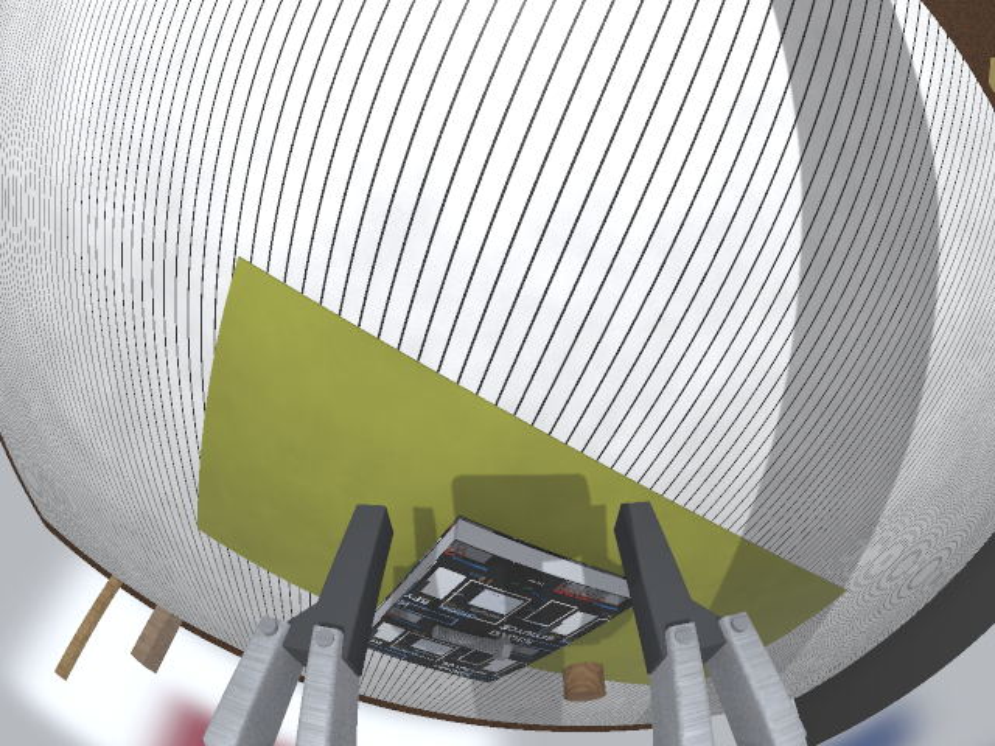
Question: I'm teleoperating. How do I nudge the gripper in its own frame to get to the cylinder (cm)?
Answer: 7.6 centimeters to the right, 29.0 centimeters down, 4.0 centimeters forward.

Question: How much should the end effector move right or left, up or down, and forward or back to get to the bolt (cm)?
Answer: 1.7 centimeters to the left, 17.8 centimeters down, 3.8 centimeters forward.

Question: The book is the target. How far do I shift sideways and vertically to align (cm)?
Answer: 0.4 centimeters to the left, 13.4 centimeters down.

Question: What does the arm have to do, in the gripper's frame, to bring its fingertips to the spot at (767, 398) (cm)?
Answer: 12.9 centimeters to the right, 0.3 centimeters up, 6.2 centimeters forward.

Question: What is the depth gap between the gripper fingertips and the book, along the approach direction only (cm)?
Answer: ~4.7 centimeters.

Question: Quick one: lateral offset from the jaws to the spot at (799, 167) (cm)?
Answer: 11.9 centimeters to the right.

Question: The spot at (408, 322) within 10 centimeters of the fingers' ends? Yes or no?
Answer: Yes.

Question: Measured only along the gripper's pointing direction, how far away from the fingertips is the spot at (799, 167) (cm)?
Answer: ~6.3 centimeters.

